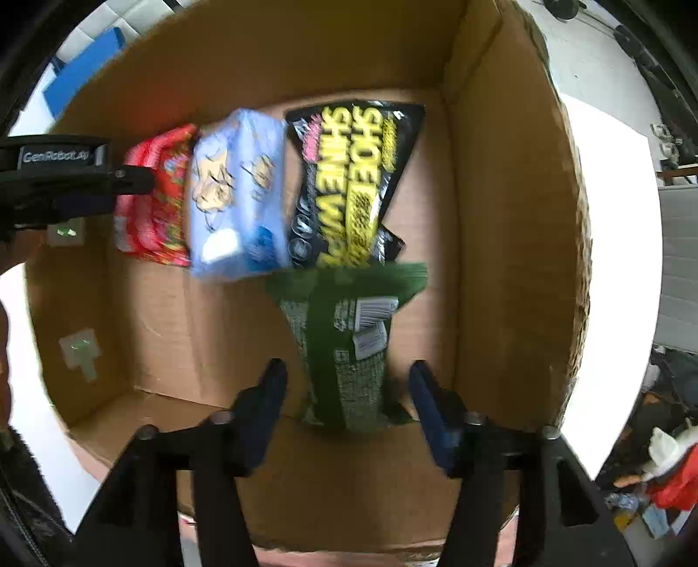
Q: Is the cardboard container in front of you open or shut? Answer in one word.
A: Open
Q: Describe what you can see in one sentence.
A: Red, light blue, black and green packets sit in a cardboard box, with black gripper jaws on either side of the green one.
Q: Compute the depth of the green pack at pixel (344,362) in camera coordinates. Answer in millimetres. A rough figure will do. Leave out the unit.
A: 119
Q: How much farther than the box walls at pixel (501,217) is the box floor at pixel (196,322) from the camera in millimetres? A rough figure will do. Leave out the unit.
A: 87
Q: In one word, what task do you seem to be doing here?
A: Packing
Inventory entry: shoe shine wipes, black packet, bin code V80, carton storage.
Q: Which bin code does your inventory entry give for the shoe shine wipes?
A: Bin code V80
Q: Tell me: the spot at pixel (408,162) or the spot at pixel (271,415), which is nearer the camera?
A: spot at pixel (271,415)
